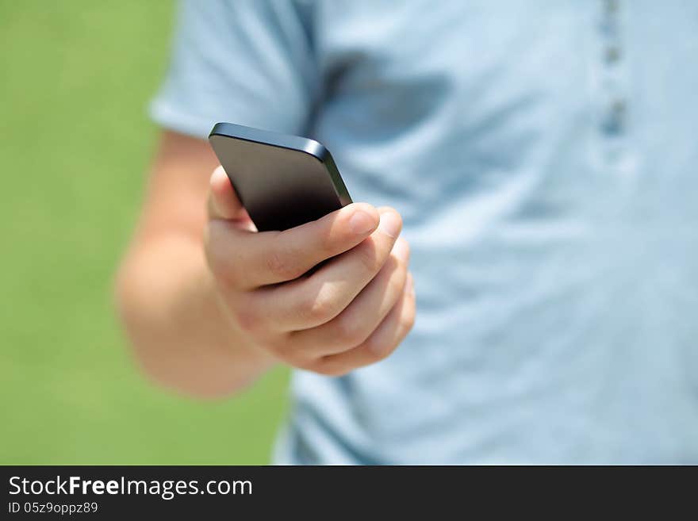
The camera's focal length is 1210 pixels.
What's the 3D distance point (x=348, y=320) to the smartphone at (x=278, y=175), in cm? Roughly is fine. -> 8
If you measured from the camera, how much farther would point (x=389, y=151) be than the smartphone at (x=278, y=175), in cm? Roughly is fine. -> 22
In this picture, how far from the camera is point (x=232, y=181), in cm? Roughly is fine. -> 59
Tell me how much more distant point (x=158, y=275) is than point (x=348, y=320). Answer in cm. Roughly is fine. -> 21
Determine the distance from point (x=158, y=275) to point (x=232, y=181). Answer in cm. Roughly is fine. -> 22
